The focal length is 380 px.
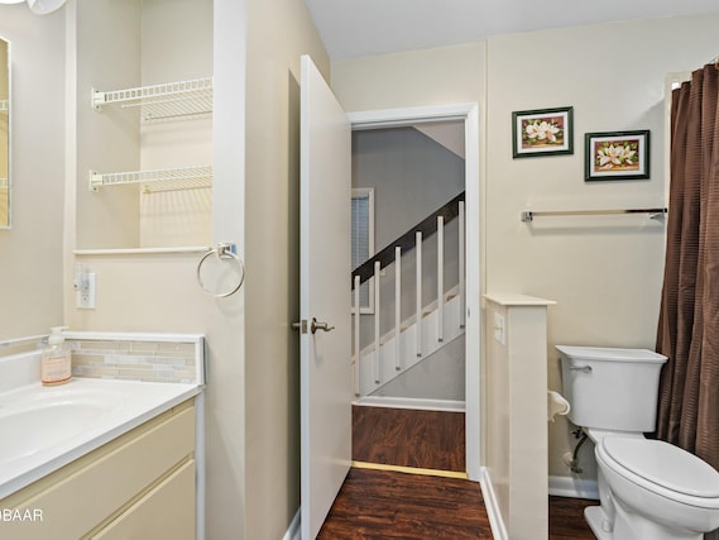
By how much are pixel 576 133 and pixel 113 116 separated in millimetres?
2220

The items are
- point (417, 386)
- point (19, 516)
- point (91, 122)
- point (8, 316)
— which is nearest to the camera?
point (19, 516)

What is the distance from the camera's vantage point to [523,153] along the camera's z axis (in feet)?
6.81

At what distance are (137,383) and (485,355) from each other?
169 cm

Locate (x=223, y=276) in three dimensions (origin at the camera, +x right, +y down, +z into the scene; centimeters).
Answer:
(-44, 2, 118)

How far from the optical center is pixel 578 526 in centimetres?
179

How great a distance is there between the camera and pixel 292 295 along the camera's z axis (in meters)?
1.65

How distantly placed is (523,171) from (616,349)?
103 centimetres

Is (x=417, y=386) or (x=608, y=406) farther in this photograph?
(x=417, y=386)

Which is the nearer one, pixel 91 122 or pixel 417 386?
pixel 91 122

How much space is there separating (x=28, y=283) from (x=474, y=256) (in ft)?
6.49

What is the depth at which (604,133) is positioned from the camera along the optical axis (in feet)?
6.61

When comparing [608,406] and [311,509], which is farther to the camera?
[608,406]

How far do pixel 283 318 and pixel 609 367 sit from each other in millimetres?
1552

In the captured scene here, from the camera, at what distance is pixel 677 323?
5.83ft

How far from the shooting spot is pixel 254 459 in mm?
1257

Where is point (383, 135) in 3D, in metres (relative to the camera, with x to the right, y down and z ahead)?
(0.22, -1.27, 3.58)

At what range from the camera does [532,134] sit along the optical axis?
207 cm

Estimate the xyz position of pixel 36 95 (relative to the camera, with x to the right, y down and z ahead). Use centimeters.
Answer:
(-109, -58, 122)

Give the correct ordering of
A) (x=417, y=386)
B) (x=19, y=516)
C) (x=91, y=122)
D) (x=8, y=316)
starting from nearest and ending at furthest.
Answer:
(x=19, y=516), (x=8, y=316), (x=91, y=122), (x=417, y=386)

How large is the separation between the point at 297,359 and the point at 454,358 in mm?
2002

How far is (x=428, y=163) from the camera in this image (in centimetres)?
353

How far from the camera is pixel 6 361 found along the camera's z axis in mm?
1071
